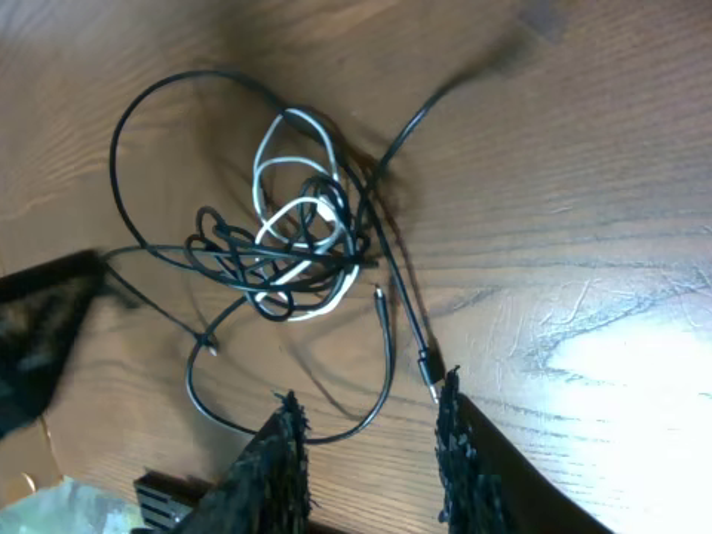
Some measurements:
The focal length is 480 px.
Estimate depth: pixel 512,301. 27.9 cm
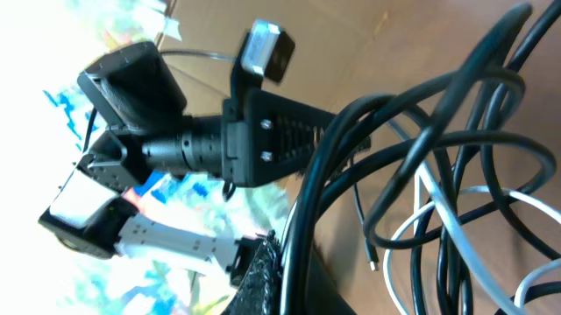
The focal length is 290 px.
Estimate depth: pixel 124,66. 21.8 cm
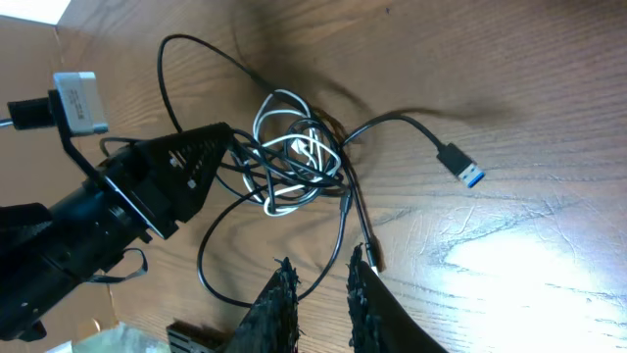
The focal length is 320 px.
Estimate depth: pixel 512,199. 23.5 cm
